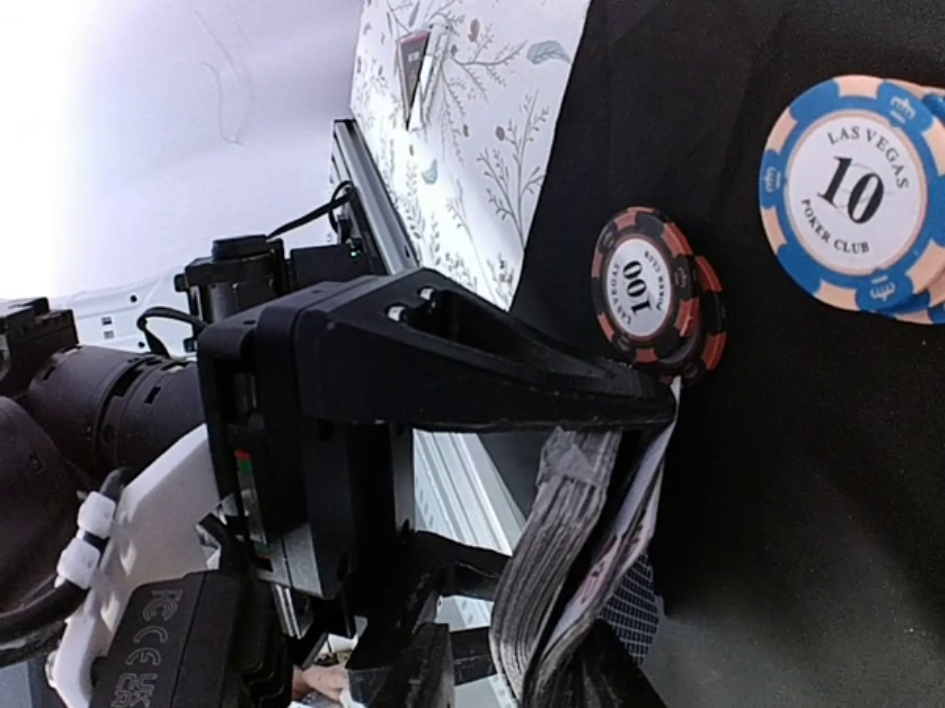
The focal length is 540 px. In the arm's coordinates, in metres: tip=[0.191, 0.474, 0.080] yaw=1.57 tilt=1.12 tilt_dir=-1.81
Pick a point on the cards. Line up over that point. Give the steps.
Cards: pixel (543, 565)
Spot straight below the gripper: (512, 643)
Error right in the picture ~ -0.008 m (measured in the arm's xy plane; from this camera angle, the point appears right of the landing spot)
Error up in the picture ~ 0.010 m
Picture right, in the arm's axes = (cos(yaw), sin(yaw)) = (cos(1.57), sin(1.57)) = (0.001, 1.000)
Picture up, in the arm's axes = (-sin(yaw), cos(yaw)) = (-1.000, 0.001)
Move = error right * picture right + error up * picture up = -0.008 * (0.001, 1.000) + 0.010 * (-1.000, 0.001) = (-0.010, -0.008) m
New position = tip + move = (0.191, 0.474) + (-0.010, -0.008) = (0.181, 0.466) m
Length of the move = sqrt((-0.010)**2 + (-0.008)**2) = 0.013 m
Already lined up (within 0.02 m)? 0.013 < 0.02, so yes
